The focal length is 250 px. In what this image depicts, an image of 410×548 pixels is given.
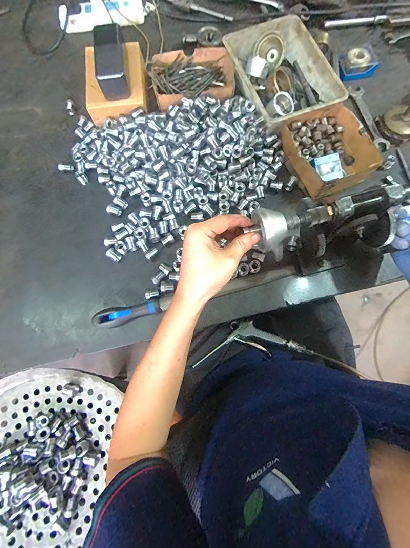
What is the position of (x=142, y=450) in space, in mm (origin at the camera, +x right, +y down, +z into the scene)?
(-65, 184, 261)

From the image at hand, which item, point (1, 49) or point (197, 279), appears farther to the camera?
point (1, 49)

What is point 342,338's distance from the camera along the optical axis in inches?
22.25

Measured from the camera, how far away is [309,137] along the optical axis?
0.513m

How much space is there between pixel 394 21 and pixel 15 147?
96.2 cm

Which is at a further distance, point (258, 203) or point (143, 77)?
point (143, 77)

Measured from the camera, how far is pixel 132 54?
1.746ft

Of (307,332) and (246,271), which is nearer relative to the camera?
(246,271)

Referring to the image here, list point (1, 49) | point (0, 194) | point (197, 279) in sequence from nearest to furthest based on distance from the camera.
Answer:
1. point (197, 279)
2. point (0, 194)
3. point (1, 49)

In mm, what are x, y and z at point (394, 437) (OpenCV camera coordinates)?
(146, 126, 193)

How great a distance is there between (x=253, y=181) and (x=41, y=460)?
0.619 m

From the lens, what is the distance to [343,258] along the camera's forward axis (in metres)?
0.459

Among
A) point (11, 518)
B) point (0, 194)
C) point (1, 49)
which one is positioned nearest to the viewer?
point (11, 518)

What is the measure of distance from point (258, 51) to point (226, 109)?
196 millimetres

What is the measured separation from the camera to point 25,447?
1.360 ft

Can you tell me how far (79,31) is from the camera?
2.063ft

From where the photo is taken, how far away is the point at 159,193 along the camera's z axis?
19.35 inches

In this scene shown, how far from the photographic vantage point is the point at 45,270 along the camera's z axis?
476 millimetres

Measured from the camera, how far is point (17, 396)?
1.511ft

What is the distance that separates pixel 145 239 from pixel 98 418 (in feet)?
1.098

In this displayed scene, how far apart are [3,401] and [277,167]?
0.682 metres

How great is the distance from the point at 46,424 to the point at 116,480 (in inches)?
10.92

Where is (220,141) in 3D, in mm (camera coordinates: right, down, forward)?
(30, -254, 481)
